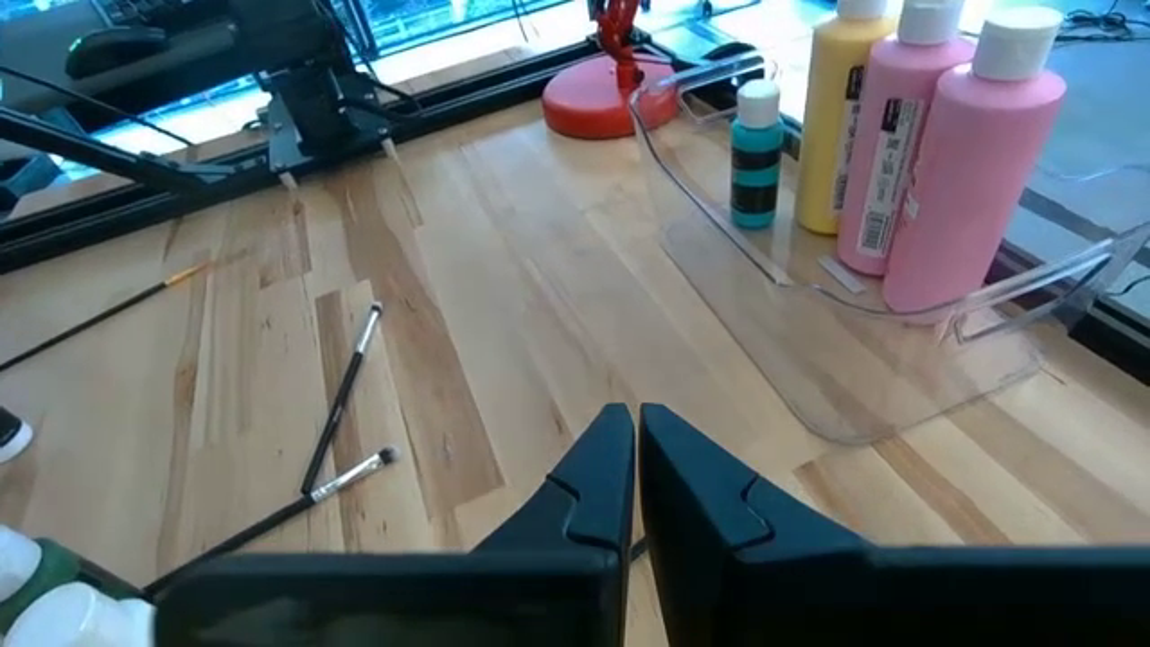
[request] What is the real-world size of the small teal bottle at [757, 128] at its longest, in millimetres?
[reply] around 103 millimetres
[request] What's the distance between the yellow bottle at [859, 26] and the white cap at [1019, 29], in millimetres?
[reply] around 97 millimetres
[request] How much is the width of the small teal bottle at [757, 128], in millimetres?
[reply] around 32 millimetres
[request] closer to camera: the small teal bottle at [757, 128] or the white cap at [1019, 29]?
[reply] the white cap
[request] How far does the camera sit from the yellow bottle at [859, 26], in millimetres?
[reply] around 318 millimetres
